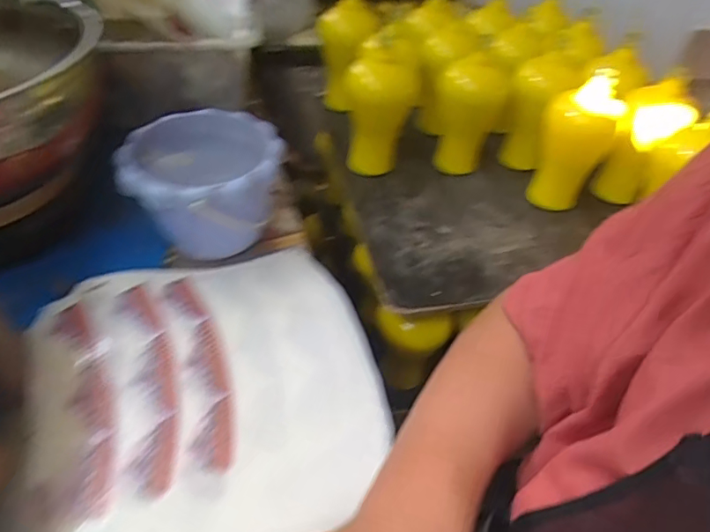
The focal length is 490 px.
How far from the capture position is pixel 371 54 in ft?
2.301

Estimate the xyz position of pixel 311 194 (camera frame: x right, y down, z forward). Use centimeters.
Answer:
(-10.4, -17.2, 118.3)

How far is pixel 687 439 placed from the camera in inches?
7.76

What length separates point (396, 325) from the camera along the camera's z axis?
0.678 metres

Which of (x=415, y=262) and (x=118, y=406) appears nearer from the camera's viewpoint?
(x=118, y=406)

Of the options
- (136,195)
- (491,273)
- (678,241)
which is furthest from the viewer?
(491,273)

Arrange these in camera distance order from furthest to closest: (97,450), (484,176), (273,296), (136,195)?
(484,176) > (273,296) > (136,195) > (97,450)

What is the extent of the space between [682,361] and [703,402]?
0.66 inches

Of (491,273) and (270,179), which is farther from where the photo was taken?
(491,273)

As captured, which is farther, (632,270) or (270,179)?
(270,179)

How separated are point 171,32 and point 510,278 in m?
0.556

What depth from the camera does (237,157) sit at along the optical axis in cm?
54.7

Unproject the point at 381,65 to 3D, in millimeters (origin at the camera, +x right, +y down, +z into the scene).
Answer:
(38, -286, 703)

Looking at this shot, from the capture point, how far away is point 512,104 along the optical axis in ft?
2.765

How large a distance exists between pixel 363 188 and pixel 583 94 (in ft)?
1.103

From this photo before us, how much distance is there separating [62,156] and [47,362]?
18.9 cm

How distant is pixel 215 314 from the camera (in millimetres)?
480

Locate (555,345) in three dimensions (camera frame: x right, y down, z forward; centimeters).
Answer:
(12.2, 4.9, 30.1)

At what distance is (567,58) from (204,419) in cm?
76.6

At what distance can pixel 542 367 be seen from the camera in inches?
12.21

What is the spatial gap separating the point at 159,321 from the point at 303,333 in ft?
0.448

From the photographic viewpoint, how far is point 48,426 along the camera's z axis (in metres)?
0.395

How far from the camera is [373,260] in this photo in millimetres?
681
